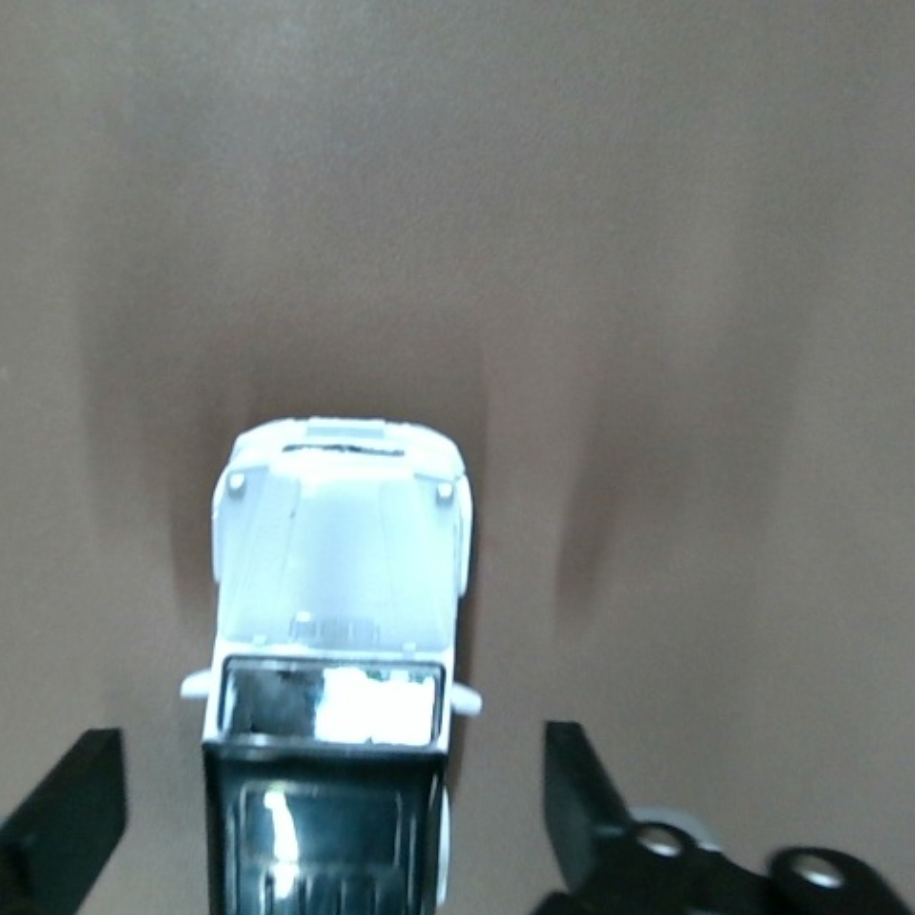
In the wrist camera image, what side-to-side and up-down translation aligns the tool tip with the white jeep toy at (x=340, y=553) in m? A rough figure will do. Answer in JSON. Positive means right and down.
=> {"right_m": 0.00, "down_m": -0.05}
